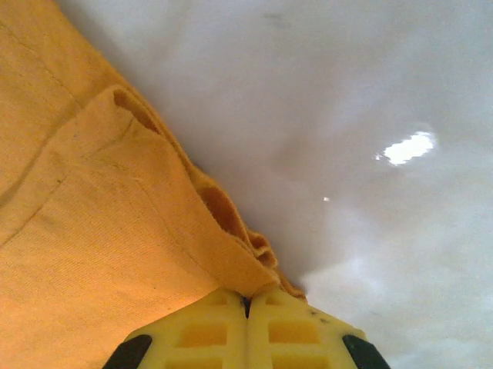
The side-to-side move that centers the gripper on the cloth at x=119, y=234 is 4 cm left.
